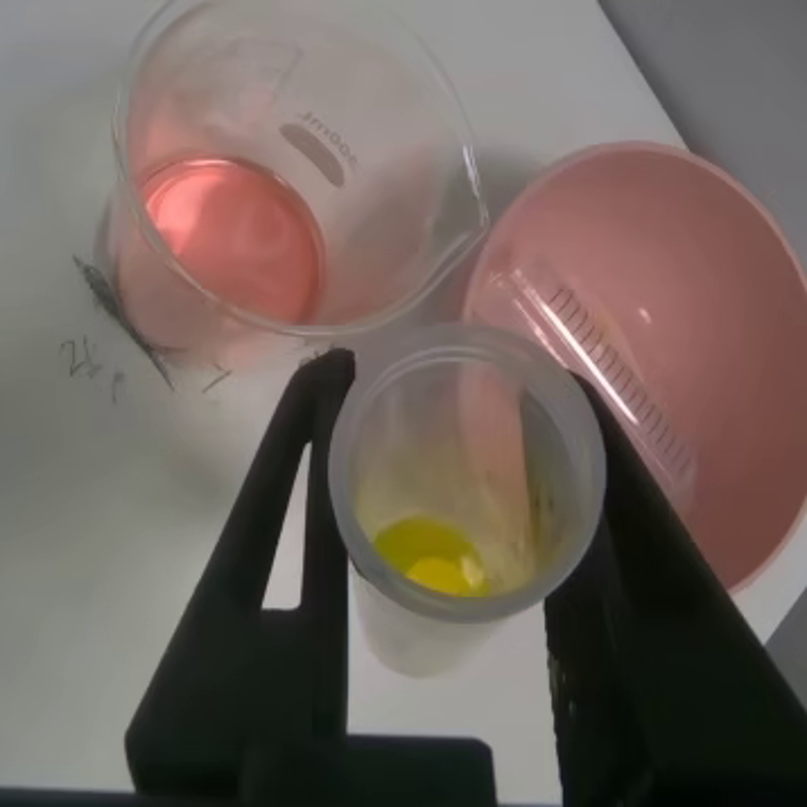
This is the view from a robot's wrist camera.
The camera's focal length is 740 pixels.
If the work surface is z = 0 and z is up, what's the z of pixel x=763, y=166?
It's 0.027 metres up.
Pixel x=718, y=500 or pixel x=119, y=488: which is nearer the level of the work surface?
It's pixel x=119, y=488.
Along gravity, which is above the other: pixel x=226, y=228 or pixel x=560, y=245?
It's pixel x=560, y=245.
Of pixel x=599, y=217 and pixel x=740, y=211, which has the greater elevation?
Pixel x=740, y=211 is higher.
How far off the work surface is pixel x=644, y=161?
It's 0.068 metres up.
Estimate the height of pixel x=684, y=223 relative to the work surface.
It's 0.054 metres up.
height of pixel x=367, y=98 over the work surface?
Its height is 0.075 metres.
